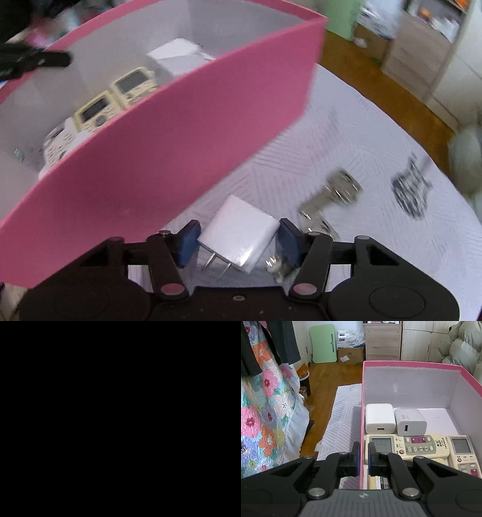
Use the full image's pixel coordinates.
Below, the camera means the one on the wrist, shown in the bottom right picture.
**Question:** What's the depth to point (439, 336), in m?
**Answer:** 1.665 metres

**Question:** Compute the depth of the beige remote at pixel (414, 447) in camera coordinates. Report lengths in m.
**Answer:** 0.242 metres

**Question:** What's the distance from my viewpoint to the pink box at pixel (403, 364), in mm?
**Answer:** 271 millimetres

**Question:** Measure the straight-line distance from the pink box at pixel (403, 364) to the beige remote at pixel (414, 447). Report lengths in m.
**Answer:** 0.146 metres

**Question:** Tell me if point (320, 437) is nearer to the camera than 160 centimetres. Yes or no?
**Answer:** yes

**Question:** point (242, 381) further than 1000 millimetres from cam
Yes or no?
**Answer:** no

